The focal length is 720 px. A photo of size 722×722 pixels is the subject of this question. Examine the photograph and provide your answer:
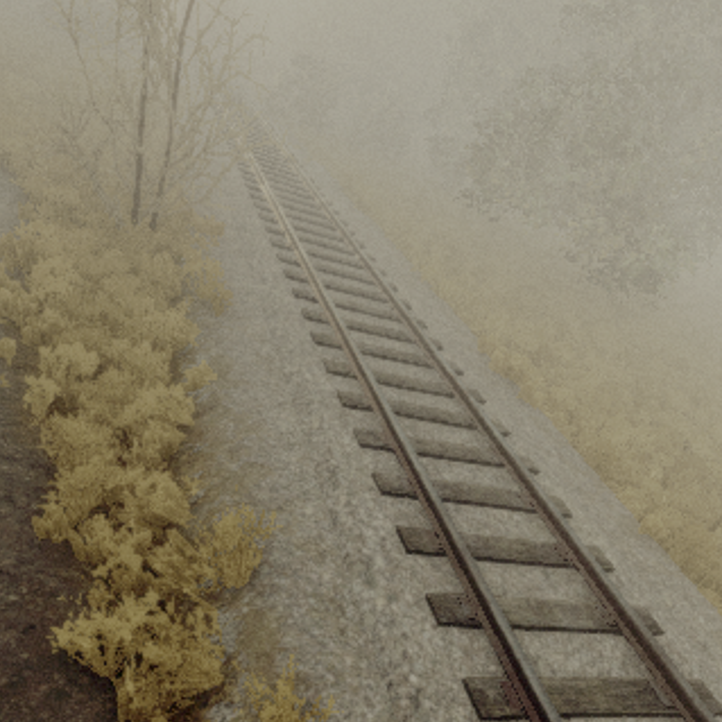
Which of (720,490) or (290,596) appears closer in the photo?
(290,596)

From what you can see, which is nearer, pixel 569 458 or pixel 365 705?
pixel 365 705

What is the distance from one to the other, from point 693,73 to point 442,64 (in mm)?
32697

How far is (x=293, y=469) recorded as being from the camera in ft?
25.7

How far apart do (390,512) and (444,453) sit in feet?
5.72

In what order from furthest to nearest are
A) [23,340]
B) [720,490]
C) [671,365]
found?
1. [671,365]
2. [720,490]
3. [23,340]

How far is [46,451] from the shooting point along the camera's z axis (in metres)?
7.85

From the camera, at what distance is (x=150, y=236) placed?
14646 millimetres

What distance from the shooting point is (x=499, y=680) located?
208 inches

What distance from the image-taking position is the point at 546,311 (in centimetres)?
1987

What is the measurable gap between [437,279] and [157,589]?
13649 mm

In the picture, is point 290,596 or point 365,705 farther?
point 290,596

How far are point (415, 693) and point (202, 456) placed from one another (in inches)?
150

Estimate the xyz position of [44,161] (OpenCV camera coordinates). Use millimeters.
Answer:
(-6709, -4064, 17494)

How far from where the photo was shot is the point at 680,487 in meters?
10.9

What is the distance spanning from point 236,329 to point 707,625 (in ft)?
24.7

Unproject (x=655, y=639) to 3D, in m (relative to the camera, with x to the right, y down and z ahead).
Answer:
(2.70, 2.55, 6.07)

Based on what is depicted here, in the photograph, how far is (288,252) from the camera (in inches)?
608

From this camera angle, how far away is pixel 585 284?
80.0ft

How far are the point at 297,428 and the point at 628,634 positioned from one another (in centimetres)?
442

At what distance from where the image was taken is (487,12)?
3250 centimetres

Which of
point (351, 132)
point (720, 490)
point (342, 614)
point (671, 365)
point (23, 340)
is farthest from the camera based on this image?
point (351, 132)

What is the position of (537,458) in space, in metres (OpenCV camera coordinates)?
(2.46, 1.38, 9.73)
